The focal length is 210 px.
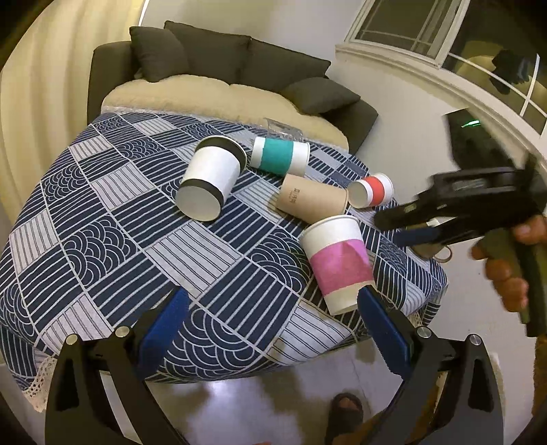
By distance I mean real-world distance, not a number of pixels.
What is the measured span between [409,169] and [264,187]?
768mm

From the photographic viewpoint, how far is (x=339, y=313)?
0.635 feet

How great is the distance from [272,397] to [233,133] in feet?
2.22

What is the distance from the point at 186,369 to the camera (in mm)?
132

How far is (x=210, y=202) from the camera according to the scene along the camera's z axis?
0.21 metres

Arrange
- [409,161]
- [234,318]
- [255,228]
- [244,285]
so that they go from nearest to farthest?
[234,318] → [244,285] → [255,228] → [409,161]

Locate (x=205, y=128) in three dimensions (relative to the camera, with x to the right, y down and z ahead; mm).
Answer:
(-150, -219, 408)

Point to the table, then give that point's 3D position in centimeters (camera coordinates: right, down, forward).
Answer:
(103, 212), at (-19.9, -2.0, 18.5)

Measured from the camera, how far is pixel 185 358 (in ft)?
0.44

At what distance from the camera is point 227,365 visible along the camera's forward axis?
0.15 metres

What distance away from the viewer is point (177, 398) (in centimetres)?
35.3

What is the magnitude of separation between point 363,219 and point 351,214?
0.088 ft

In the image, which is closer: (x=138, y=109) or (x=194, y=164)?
(x=194, y=164)

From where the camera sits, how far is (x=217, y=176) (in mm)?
215

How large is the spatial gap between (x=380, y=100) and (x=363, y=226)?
0.91 metres

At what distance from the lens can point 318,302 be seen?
21.7cm

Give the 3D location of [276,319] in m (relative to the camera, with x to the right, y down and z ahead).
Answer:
(0.002, 0.084, 0.185)

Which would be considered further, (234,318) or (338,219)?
(338,219)
